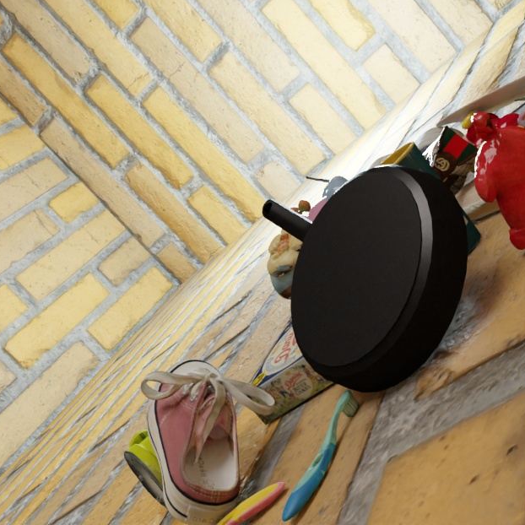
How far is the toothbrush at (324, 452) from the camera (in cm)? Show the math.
Opposite edges: (352, 393), (286, 521)
Real span across the line of sight ≈ 11.4 cm
Span in pixels = √((352 − 286)² + (521 − 393)²) = 144 px
Focal length ≈ 770 px
Distance from the camera = focal length × real span / span in pixels = 770 × 11.4 / 144 = 61.0 cm
